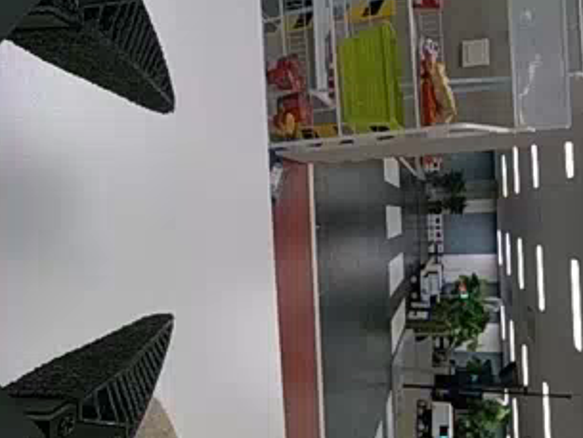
Could you estimate how far the spot at column 327, row 360 is from the camera, in meters? No need to be exact. -> 3.3m
Where along the depth axis is the spot at column 442, row 169, counting from the camera, in meters? No need to be exact. -> 7.4m
Which is at less depth: the spot at column 318, row 217 or the spot at column 289, row 335? -> the spot at column 289, row 335
